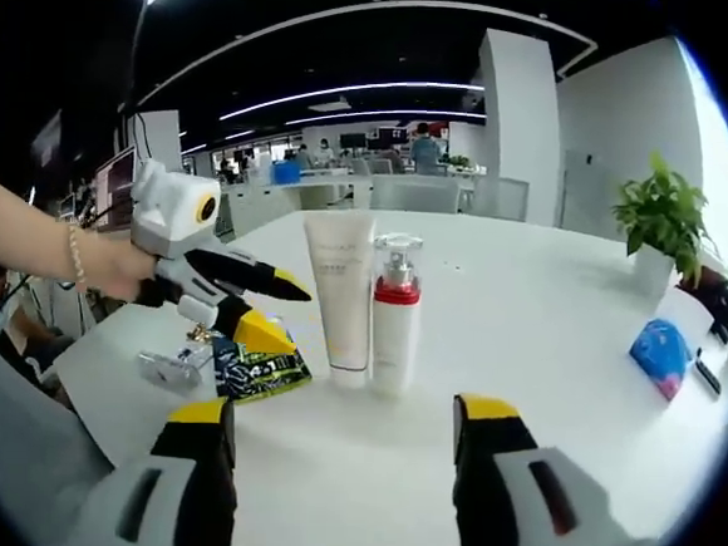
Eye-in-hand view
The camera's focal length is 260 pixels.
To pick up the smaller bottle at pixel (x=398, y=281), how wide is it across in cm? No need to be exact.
4
